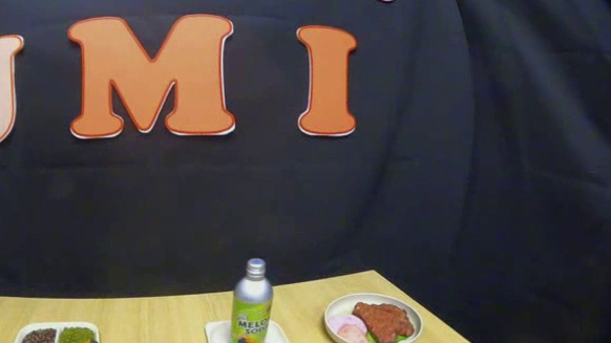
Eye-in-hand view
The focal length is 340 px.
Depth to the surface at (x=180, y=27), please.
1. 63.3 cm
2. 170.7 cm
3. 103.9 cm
1

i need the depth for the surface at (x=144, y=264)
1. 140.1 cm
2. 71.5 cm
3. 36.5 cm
2

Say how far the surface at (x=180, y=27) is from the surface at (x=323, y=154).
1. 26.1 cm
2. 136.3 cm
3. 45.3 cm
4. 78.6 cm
3

